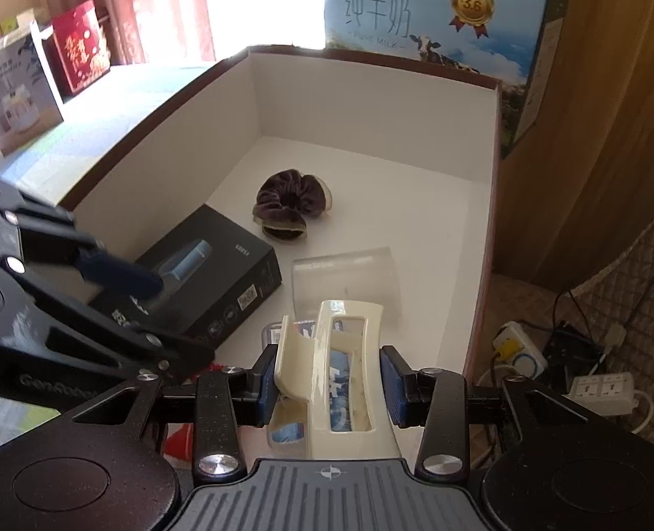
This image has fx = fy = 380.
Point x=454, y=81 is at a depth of twenty-nine centimetres.
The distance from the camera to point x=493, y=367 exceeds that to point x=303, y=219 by twenty-six centimetres.
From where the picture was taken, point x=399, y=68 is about thirty centimetres away.
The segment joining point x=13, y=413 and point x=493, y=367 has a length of sixty-three centimetres.
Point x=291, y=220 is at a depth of thirty centimetres.
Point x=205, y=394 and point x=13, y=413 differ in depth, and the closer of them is point x=205, y=394.
